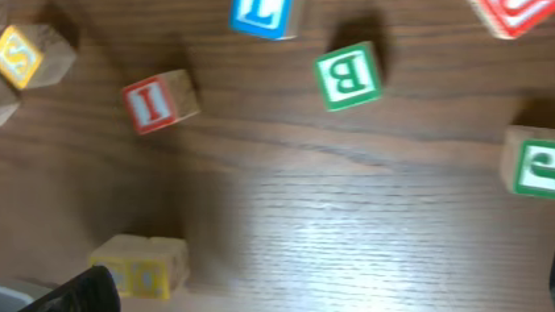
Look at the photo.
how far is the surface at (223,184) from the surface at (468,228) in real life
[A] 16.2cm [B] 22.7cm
A
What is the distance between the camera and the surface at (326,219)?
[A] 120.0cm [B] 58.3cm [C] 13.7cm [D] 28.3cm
D
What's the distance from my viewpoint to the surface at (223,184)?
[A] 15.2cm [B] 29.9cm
B
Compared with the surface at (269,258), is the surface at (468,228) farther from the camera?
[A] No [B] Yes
A
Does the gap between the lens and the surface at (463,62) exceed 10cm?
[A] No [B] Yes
B
